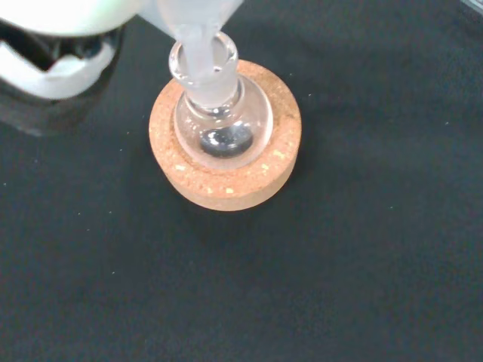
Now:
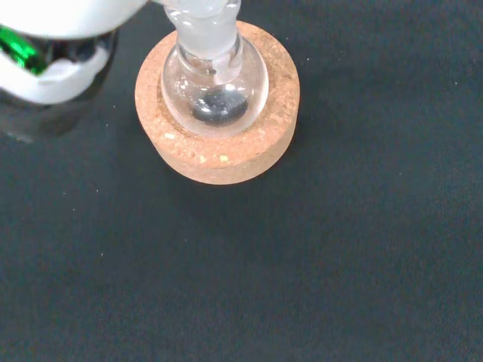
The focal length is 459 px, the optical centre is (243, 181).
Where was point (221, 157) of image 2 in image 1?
[227, 190]
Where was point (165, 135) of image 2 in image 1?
[176, 166]
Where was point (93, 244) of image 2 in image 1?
[105, 264]
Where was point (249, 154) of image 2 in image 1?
[253, 187]
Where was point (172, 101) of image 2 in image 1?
[183, 135]
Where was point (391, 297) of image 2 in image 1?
[379, 323]
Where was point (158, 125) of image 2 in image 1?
[169, 157]
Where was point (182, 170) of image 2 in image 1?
[190, 197]
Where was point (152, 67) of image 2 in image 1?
[166, 102]
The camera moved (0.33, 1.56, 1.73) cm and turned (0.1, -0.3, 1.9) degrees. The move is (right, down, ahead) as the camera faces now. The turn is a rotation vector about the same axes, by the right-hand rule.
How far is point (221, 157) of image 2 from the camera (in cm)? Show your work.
Same point in image 1: (227, 190)
Lens distortion: small
Corrected for the turn = (227, 190) rotated by (-0.1, 0.3, -1.9) degrees = (230, 191)
Shift in y = 191 − 157 = 34 px
Pixels from centre = 191 − 181 = 10 px
Depth = (focal length × move down − pixels from centre × move ahead) ÷ shift = (459 × 1.56 − 10 × 1.73) ÷ 34 = (716.04 − 17.3) ÷ 34 = 698.74 ÷ 34 = 20.6 cm
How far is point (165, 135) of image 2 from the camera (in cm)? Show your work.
Same point in image 1: (176, 166)
Lens distortion: small
Corrected for the turn = (176, 166) rotated by (-0.1, 0.3, -1.9) degrees = (178, 169)
Shift in y = 169 − 135 = 34 px
Pixels from centre = 169 − 181 = -12 px
Depth = (focal length × move down − pixels from centre × move ahead) ÷ shift = (459 × 1.56 − (-12) × 1.73) ÷ 34 = (716.04 − (-20.76)) ÷ 34 = 736.8 ÷ 34 = 21.7 cm
